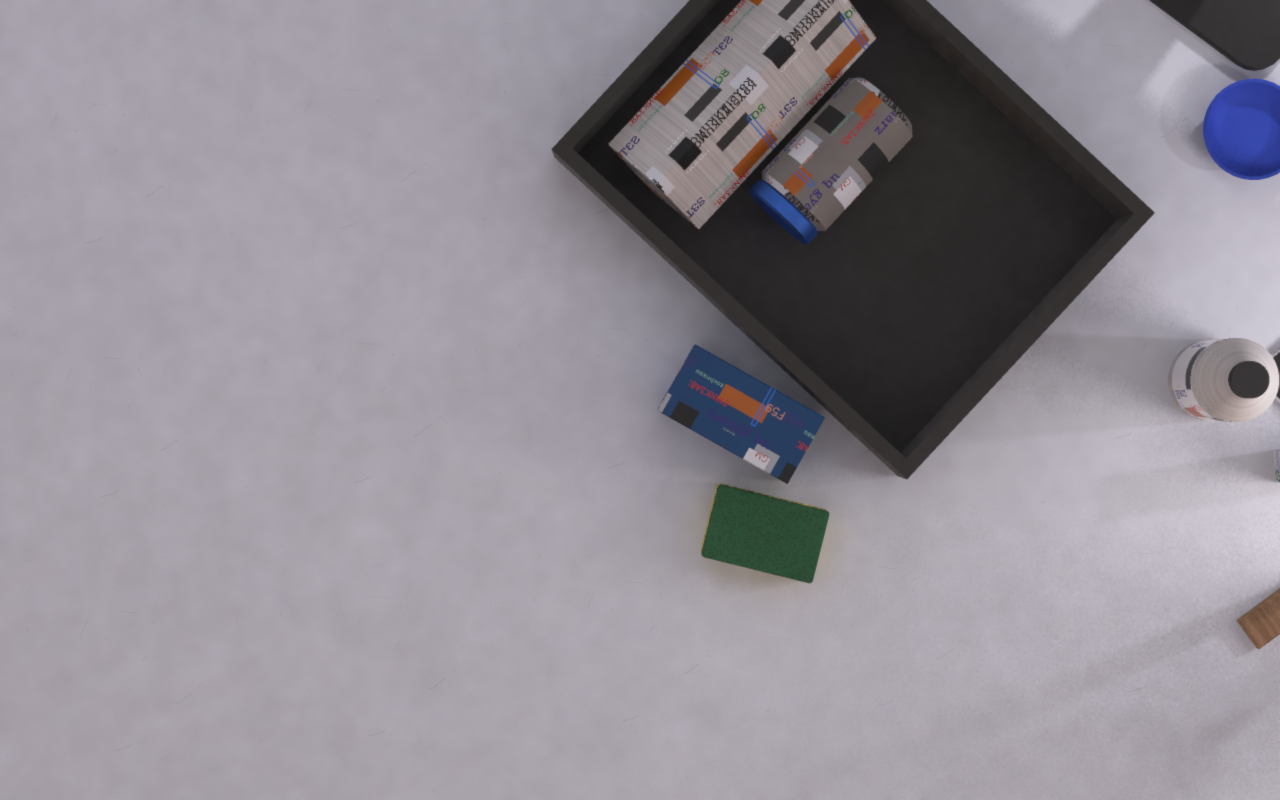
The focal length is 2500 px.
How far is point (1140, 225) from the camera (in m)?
2.059
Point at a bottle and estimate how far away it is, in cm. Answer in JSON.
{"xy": [1224, 380], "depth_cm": 200.5}
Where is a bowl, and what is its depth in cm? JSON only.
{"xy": [1245, 129], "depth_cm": 212.9}
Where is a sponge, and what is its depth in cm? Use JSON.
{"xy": [764, 533], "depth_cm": 210.1}
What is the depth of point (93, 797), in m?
2.138
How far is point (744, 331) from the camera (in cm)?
210.0
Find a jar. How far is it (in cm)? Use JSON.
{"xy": [832, 159], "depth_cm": 205.8}
